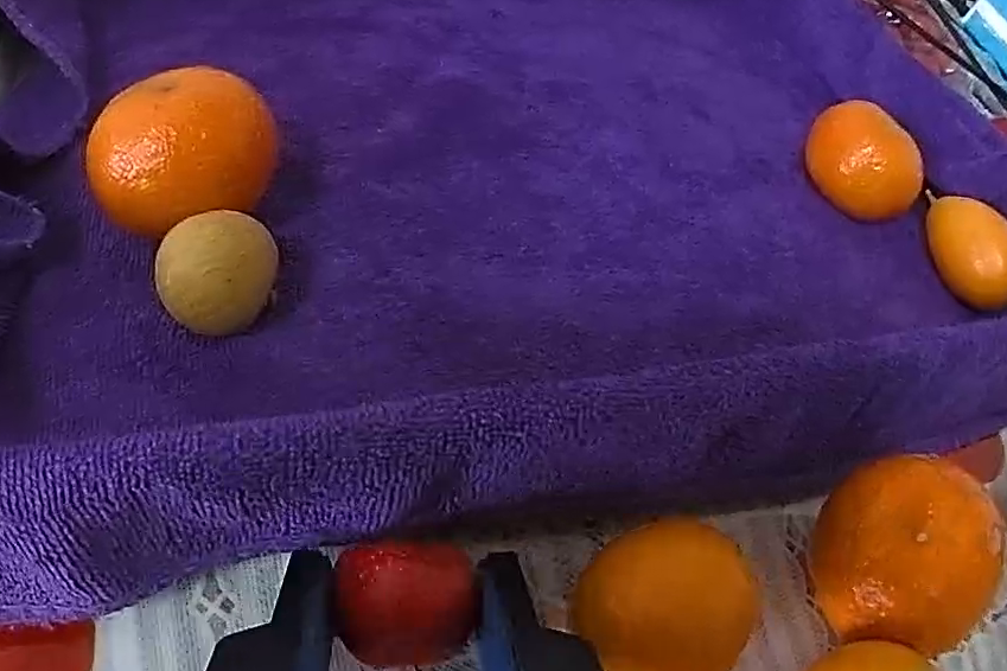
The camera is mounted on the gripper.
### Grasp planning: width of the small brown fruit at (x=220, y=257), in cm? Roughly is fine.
Around 2 cm

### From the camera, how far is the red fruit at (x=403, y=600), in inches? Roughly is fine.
Around 4 in

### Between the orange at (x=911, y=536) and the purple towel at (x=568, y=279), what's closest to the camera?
The orange

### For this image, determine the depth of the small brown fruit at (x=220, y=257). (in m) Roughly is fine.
Around 0.13 m

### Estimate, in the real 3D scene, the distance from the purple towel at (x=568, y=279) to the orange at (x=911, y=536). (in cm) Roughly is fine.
Around 10 cm

